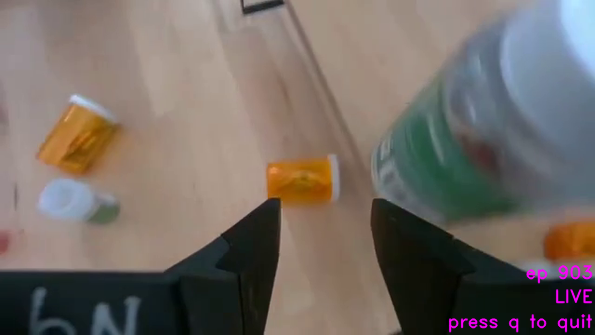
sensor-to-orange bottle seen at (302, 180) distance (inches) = 11
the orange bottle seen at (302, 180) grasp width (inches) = 2
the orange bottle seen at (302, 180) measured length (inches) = 3
